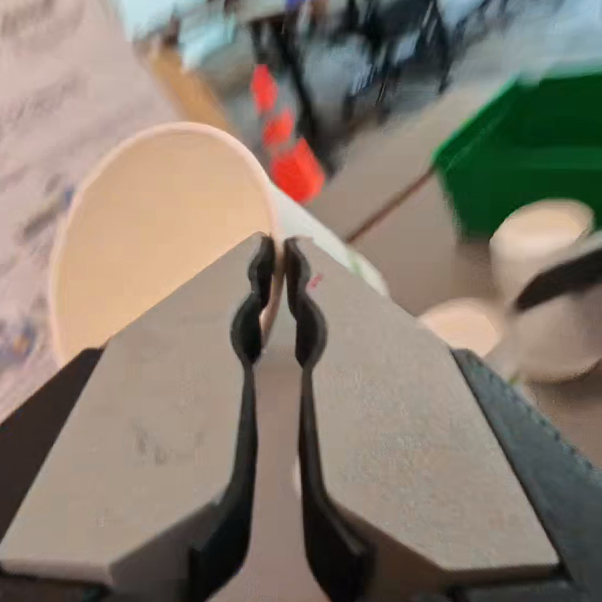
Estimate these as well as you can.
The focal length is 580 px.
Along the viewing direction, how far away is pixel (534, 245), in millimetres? 432 millimetres
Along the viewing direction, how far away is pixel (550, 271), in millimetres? 266 millimetres
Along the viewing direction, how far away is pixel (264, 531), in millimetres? 450 millimetres
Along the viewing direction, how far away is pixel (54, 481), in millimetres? 72 millimetres
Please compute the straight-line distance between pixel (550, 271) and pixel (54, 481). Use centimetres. 24.3 centimetres
